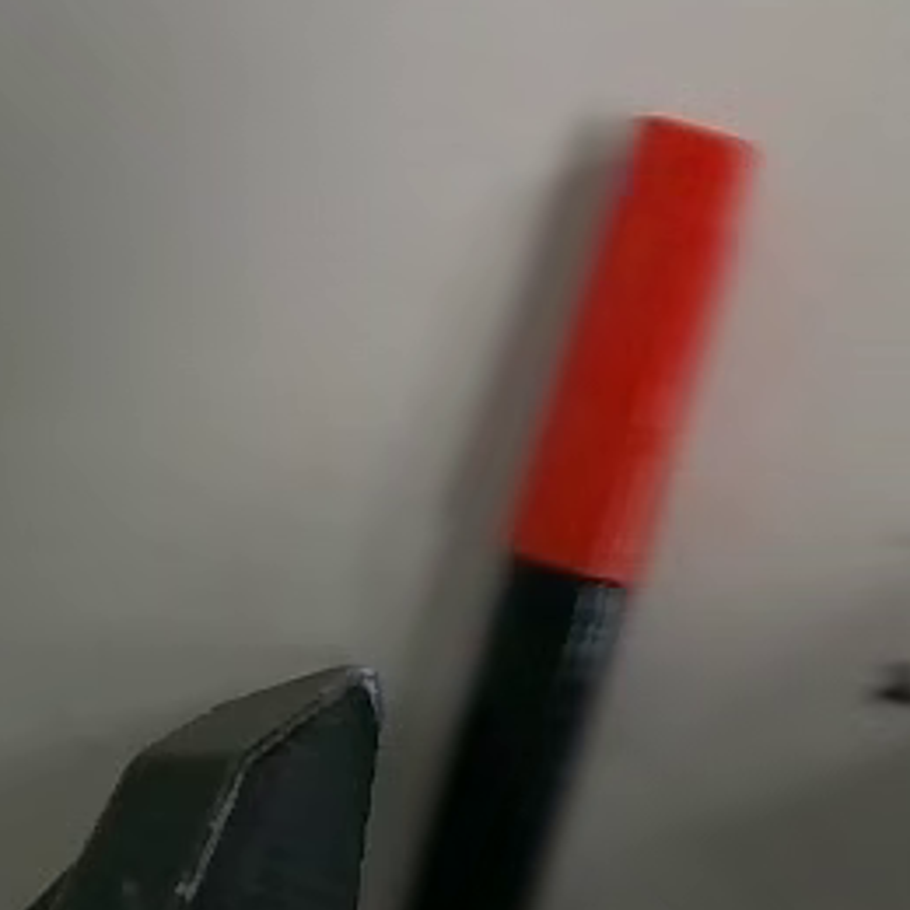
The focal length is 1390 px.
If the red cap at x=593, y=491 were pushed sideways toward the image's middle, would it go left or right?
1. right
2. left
2

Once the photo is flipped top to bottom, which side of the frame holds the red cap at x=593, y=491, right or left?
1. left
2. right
2

